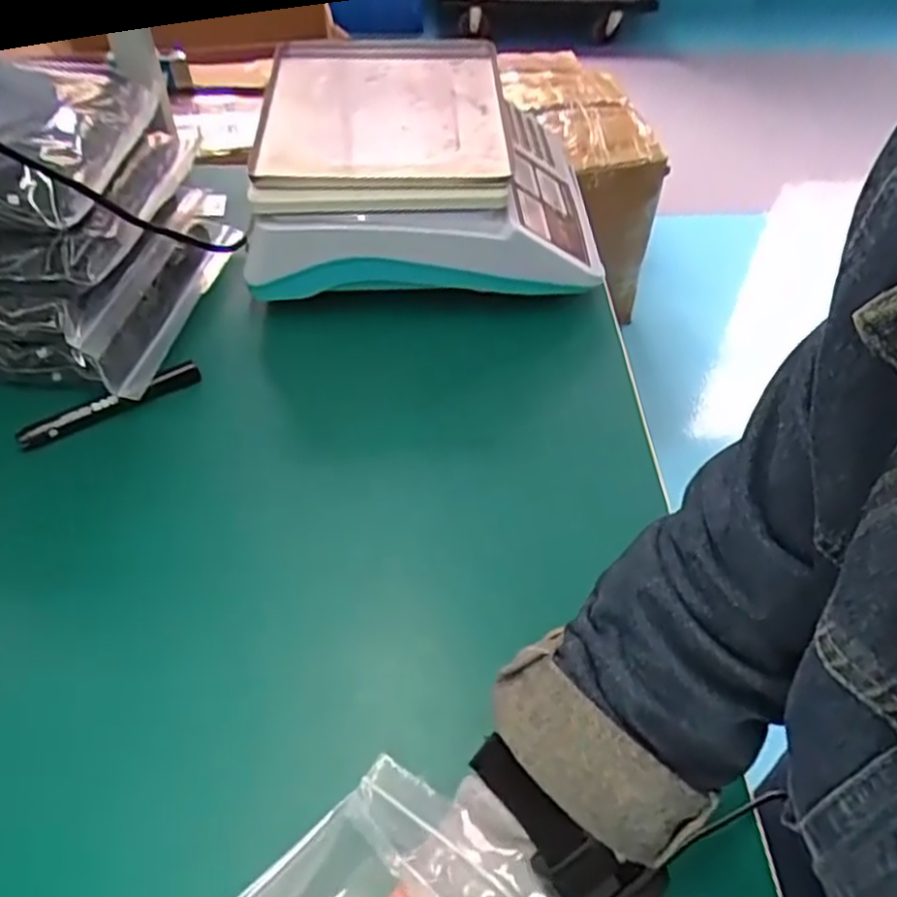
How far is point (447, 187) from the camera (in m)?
0.625
